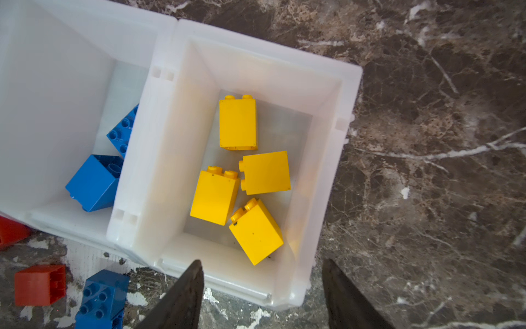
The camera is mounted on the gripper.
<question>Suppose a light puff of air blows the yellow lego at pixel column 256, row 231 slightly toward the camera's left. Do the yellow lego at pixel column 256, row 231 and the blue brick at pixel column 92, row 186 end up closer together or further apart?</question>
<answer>closer together</answer>
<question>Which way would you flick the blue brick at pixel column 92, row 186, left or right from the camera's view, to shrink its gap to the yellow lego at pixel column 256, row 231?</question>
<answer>right</answer>
